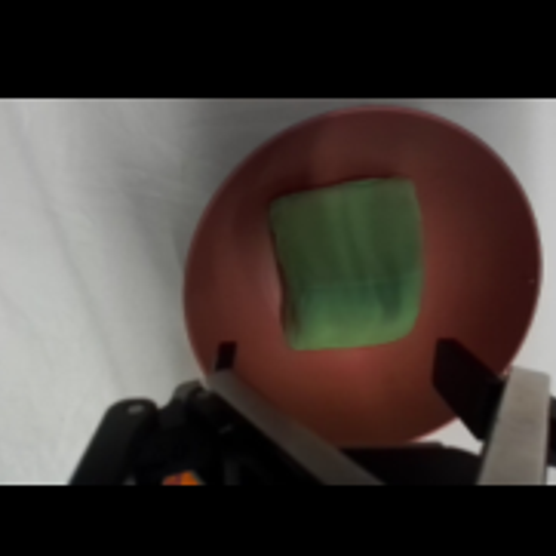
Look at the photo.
is the spot located at (x=351, y=265) nearer to camera compared to point (x=139, y=311)
Answer yes or no.
yes

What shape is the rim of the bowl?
The rim of the bowl is round.

What's the camera depth reading for point (x=370, y=176)?
approximately 0.206 m

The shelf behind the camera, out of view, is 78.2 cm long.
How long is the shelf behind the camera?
78.2 cm

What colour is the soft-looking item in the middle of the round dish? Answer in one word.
Green

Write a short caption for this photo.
Gripper over an item in a bowl

What depth would a depth sensor at the camera report for the pink bowl located at (x=231, y=256)?
approximately 0.206 m

